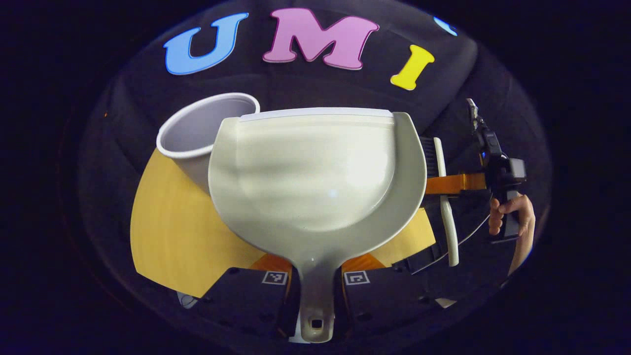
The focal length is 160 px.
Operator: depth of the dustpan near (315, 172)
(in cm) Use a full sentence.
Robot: Measured from the camera, the dustpan near (315, 172) is 13.0 centimetres away.
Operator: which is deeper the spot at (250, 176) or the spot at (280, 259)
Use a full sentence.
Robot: Of the spot at (250, 176) and the spot at (280, 259), the one farther from the camera is the spot at (250, 176).
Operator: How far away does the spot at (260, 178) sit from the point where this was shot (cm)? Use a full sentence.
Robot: Looking through the camera, the spot at (260, 178) is about 13.1 centimetres away.
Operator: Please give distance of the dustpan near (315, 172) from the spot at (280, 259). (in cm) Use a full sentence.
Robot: The distance from the dustpan near (315, 172) to the spot at (280, 259) is 8.3 centimetres.
